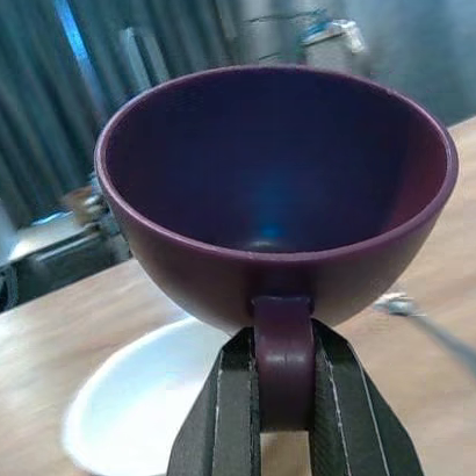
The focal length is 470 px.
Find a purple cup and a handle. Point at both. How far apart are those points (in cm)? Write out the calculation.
Purple cup: at (275, 194), depth ≈ 17.2 cm
Handle: at (282, 324), depth ≈ 9.5 cm
Gap across the image ≈ 3.9 cm
Depth gap = 17.2 − 9.5 = 7.7 cm
Distance = √(gap across the image² + depth gap²) = √(3.9² + 7.7²) = 8.6 cm
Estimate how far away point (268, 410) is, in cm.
8.9
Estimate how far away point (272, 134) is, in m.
0.163
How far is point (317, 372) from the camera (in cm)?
8.8
